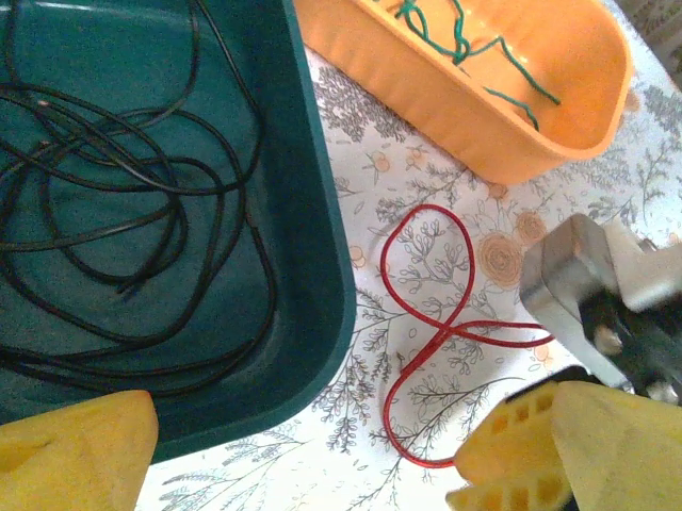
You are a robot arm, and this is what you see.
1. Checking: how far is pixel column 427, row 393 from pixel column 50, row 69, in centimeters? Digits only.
26.3
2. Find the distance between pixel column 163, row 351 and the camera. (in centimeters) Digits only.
19.1
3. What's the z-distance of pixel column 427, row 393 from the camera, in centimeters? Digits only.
23.4
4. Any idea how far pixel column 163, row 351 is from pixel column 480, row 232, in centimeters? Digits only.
20.8
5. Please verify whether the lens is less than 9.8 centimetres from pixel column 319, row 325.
no
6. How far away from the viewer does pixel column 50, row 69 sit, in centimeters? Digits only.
21.0
